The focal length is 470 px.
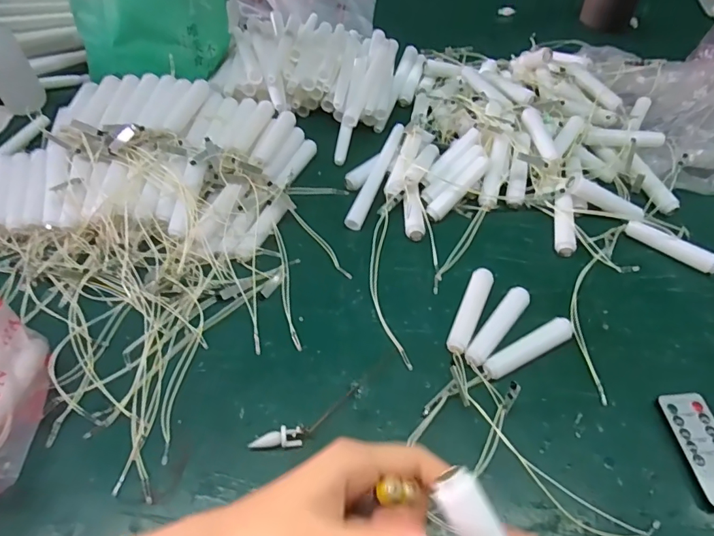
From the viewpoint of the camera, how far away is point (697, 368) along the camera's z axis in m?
0.399

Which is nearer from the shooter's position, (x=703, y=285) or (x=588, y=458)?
(x=588, y=458)

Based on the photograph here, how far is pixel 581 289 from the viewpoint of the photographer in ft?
1.477

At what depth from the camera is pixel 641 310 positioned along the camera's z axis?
0.439m

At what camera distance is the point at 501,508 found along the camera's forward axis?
33.6 centimetres

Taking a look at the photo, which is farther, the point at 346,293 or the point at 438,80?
the point at 438,80

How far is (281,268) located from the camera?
1.495 ft

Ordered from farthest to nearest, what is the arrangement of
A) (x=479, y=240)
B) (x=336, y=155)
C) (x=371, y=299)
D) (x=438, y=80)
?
(x=438, y=80)
(x=336, y=155)
(x=479, y=240)
(x=371, y=299)

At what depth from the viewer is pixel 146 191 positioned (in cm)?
45.7

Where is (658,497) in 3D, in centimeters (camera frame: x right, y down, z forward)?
(21.8, 16.6, 33.3)

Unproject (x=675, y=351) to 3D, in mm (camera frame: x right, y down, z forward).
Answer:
(283, 74, 409)

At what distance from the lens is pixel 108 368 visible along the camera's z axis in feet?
1.269

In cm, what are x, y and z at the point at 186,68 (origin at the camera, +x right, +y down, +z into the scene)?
(-21.6, -25.3, 59.8)

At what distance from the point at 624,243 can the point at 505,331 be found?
19.4 centimetres

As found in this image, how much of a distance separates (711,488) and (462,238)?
0.929 ft

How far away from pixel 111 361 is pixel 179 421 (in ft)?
0.276

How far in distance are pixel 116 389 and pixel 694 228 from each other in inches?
23.21

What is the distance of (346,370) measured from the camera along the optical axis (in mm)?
392

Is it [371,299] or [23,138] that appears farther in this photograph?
[23,138]

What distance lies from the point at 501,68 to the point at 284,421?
57.6cm

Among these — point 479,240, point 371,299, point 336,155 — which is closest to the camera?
point 371,299

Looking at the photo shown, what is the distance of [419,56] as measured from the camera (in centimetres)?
64.9

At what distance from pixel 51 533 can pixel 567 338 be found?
1.369 ft
